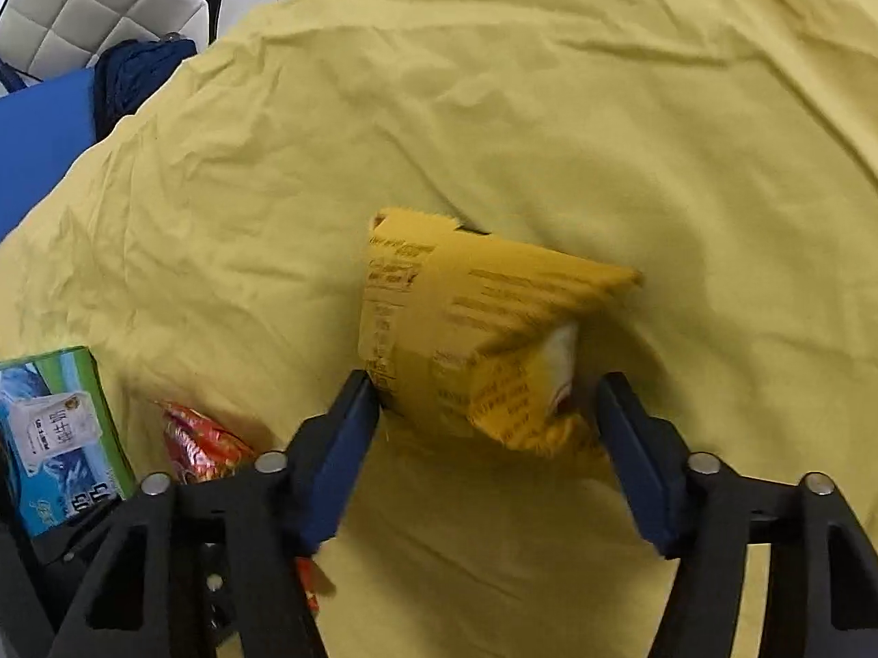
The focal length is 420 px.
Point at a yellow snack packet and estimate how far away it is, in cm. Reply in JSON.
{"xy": [483, 332], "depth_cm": 9.9}
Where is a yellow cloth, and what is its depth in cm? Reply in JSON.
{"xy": [626, 80], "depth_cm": 11.3}
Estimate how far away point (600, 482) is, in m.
0.13
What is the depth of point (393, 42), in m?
0.13
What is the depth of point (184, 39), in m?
0.54
